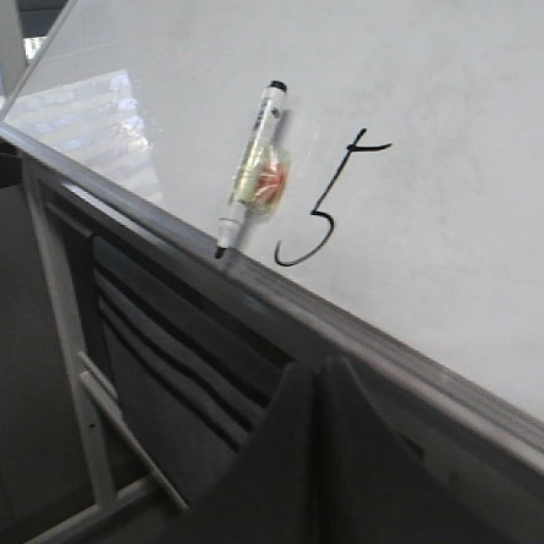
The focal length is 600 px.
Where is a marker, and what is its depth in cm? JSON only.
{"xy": [274, 94], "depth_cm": 40.7}
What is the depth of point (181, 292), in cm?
58.1
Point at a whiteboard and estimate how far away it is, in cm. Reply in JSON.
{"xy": [522, 238], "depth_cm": 28.5}
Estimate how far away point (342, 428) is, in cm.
8.7
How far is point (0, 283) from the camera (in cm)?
94.5
